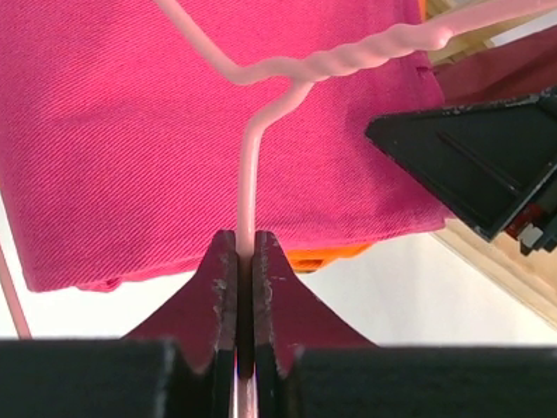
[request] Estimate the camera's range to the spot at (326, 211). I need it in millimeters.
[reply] 267 mm
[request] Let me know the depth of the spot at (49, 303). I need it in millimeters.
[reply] 350 mm
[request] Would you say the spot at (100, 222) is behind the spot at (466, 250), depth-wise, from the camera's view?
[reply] no
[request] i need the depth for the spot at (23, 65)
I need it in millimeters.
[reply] 212 mm
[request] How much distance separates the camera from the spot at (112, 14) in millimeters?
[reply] 221 mm
